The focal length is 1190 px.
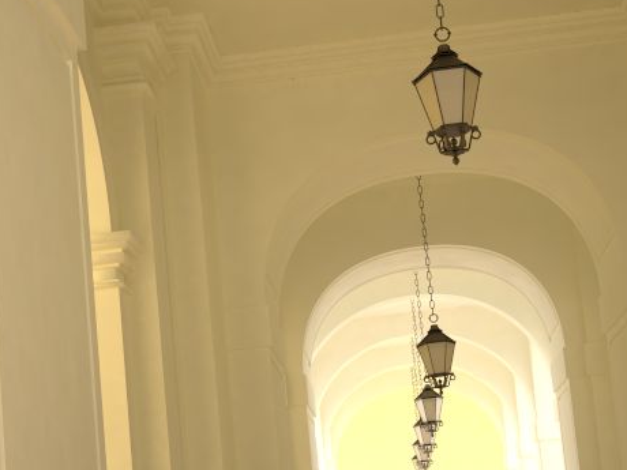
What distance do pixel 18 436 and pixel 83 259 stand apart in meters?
1.31

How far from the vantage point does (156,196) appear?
1102cm

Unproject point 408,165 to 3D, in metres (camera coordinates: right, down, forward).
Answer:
(1.04, -0.74, 13.49)

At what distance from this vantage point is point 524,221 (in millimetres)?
16827

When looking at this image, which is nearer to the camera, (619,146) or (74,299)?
(74,299)

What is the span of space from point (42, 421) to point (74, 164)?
4.29ft

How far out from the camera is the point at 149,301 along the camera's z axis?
34.3 ft

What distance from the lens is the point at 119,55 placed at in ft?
36.1

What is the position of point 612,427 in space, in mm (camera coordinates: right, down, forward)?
(4016, 2568, 15861)

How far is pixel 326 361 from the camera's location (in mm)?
25682

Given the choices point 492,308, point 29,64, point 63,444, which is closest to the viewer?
point 63,444

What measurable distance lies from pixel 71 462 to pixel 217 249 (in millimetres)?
8025

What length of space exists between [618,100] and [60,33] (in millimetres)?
8528

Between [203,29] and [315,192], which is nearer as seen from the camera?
[203,29]

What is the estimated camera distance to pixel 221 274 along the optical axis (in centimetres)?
1229

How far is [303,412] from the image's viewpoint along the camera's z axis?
53.6 ft

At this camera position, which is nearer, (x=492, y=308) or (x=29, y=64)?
(x=29, y=64)

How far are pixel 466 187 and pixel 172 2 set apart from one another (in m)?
6.69

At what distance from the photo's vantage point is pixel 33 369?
155 inches

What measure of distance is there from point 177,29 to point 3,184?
8.07 m

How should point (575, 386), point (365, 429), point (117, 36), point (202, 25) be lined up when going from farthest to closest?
1. point (365, 429)
2. point (575, 386)
3. point (202, 25)
4. point (117, 36)

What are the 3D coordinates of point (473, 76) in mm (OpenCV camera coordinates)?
(1132, -1093, 8766)

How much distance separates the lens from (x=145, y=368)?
10.3 m
